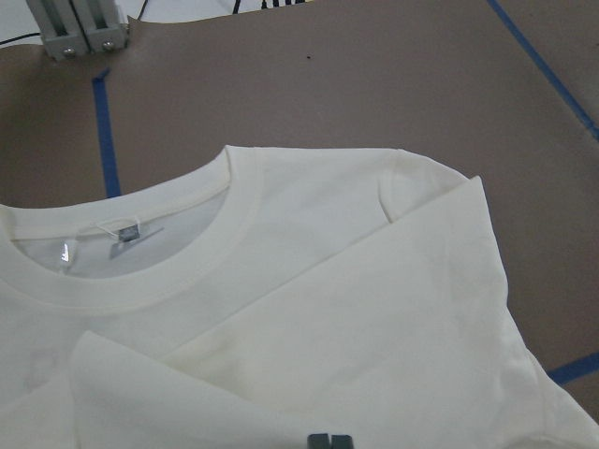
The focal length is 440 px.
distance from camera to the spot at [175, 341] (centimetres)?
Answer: Close to 23.8 centimetres.
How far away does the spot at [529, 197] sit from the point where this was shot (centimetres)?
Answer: Roughly 30.1 centimetres from the viewpoint.
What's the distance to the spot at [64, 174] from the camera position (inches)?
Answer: I'd say 11.5 inches.
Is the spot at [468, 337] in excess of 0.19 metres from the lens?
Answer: Yes
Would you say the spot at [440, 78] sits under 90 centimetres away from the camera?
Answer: Yes
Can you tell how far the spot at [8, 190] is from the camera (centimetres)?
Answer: 28.3 centimetres.
